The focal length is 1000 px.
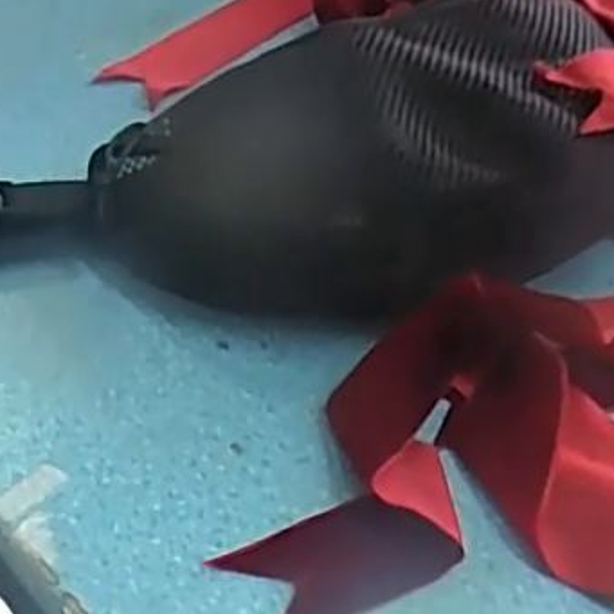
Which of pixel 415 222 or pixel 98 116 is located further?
pixel 98 116

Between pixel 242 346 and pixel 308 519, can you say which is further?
pixel 242 346

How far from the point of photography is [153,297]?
1.337 ft

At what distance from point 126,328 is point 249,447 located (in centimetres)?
7.1

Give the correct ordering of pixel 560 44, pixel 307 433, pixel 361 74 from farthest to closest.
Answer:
pixel 560 44 > pixel 361 74 > pixel 307 433

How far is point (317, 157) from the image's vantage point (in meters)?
0.404

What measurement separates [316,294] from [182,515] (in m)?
0.109

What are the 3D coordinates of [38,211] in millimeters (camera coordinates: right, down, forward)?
(-115, -41, 426)

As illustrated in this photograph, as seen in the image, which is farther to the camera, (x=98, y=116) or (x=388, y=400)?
(x=98, y=116)

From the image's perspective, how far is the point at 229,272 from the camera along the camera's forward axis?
40.3 centimetres

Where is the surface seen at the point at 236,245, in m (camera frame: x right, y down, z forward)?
(-0.028, -0.024, 0.402)

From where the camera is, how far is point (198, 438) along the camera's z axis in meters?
0.361

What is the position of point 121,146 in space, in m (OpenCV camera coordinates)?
(-0.079, -0.068, 0.428)

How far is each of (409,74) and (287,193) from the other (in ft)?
0.215

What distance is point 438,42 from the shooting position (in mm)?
425

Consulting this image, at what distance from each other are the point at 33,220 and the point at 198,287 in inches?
3.11

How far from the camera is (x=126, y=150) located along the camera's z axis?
1.408 feet

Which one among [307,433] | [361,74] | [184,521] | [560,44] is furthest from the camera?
[560,44]

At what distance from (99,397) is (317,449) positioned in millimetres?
83

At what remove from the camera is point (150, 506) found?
0.335 m

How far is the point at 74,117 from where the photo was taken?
1.629 ft

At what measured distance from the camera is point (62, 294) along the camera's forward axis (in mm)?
399

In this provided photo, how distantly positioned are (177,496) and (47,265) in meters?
0.126
